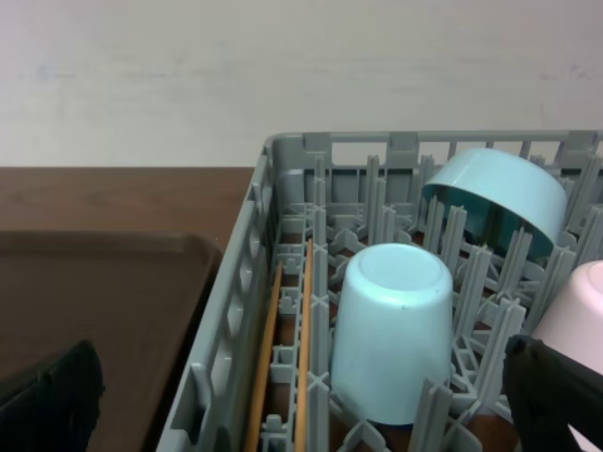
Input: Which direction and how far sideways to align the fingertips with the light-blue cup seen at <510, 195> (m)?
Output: Best guess: 0.159 metres right.
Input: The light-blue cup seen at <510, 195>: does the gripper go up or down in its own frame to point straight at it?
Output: Go down.
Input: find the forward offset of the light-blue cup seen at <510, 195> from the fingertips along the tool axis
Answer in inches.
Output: The light-blue cup seen at <510, 195>: 8.3 inches.
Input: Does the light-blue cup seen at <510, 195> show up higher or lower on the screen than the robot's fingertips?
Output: In the image, the light-blue cup seen at <510, 195> appears higher than the robot's fingertips.
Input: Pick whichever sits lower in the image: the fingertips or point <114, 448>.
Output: In the image, point <114, 448> appears lower than the fingertips.
